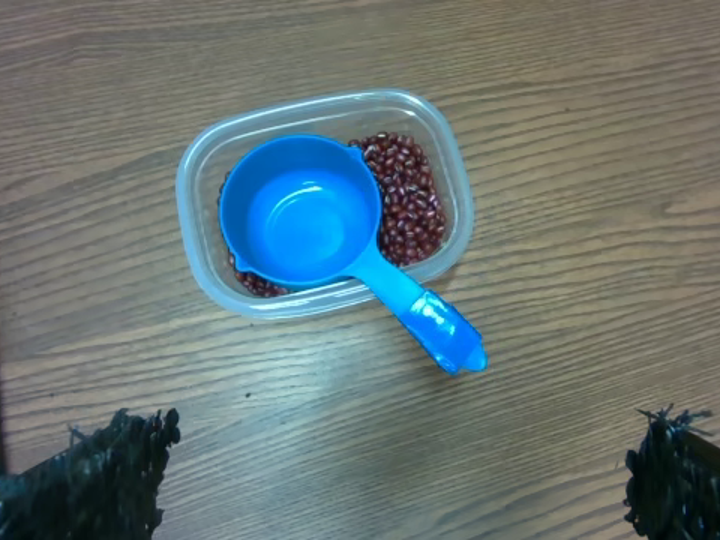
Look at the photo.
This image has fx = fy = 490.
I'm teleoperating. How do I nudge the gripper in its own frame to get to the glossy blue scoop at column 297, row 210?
6.9 centimetres to the left, 2.4 centimetres down and 22.1 centimetres forward.
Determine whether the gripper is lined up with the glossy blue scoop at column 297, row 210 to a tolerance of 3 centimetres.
No.
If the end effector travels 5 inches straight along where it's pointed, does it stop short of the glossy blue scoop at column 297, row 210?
Yes.
